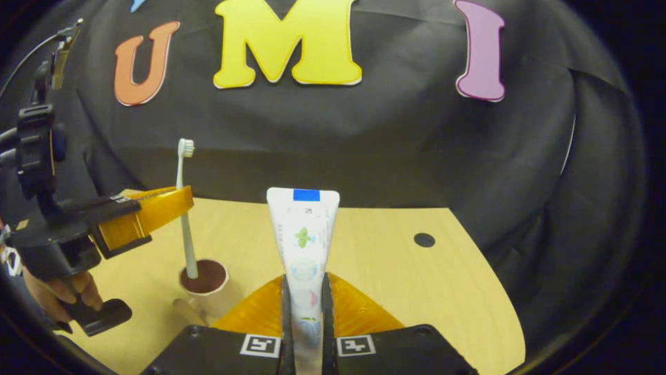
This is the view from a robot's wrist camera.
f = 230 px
measured depth of the toothpaste at pixel 303,237	5.1 inches.
real distance the toothpaste at pixel 303,237 to point 246,191	18.4 inches.
closest to lens, point 353,87 or point 498,200	Point 353,87.
closest to lens, point 246,191 or point 432,88	Point 432,88.
depth of point 247,281	13.8 inches.
distance from camera to point 276,261	15.9 inches.
range point 498,200 to point 333,288	26.4 inches.
